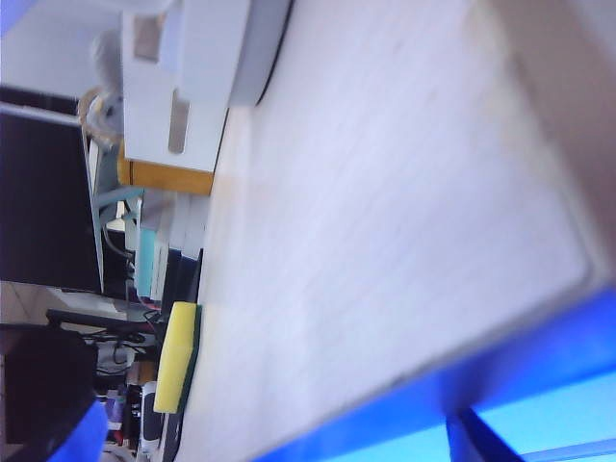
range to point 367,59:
106 millimeters
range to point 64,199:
716 millimeters
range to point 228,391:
229 millimeters
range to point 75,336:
1336 millimeters
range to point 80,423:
82 millimeters
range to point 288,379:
130 millimeters
